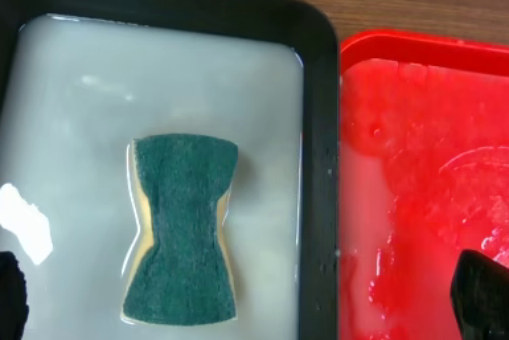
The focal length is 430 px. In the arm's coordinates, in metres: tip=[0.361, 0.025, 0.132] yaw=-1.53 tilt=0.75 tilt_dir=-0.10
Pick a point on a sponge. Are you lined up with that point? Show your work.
Sponge: pixel (180, 291)
Going straight down, the gripper lands at: (205, 261)
Gap right in the picture ≈ -0.011 m
Gap up in the picture ≈ -0.014 m
Picture right, in the arm's axes = (cos(yaw), sin(yaw)) = (cos(-1.53), sin(-1.53)) = (0.041, -0.999)
Picture up, in the arm's axes = (-sin(yaw), cos(yaw)) = (0.999, 0.041)
Move = gap right × picture right + gap up × picture up = -0.011 × (0.041, -0.999) + (-0.014) × (0.999, 0.041) = (-0.014, 0.010) m
Goal = tip + move = (0.361, 0.025) + (-0.014, 0.010) = (0.347, 0.035) m
Length of the move = √((-0.014)² + 0.010²) = 0.017 m
Lined up (within 0.02 m)? 0.017 < 0.02, so yes
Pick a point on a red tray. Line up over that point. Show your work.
Red tray: pixel (500, 140)
Going straight down, the gripper lands at: (205, 261)
Gap right in the picture ≈ 0.190 m
Gap up in the picture ≈ 0.073 m
Picture right, in the arm's axes = (cos(yaw), sin(yaw)) = (cos(-1.53), sin(-1.53)) = (0.041, -0.999)
Picture up, in the arm's axes = (-sin(yaw), cos(yaw)) = (0.999, 0.041)
Move = gap right × picture right + gap up × picture up = 0.190 × (0.041, -0.999) + 0.073 × (0.999, 0.041) = (0.081, -0.187) m
Goal = tip + move = (0.361, 0.025) + (0.081, -0.187) = (0.442, -0.162) m
Length of the move = √(0.081² + (-0.187)²) = 0.204 m
Lined up to begin with (within 0.02 m)? 0.204 ≥ 0.02, so no
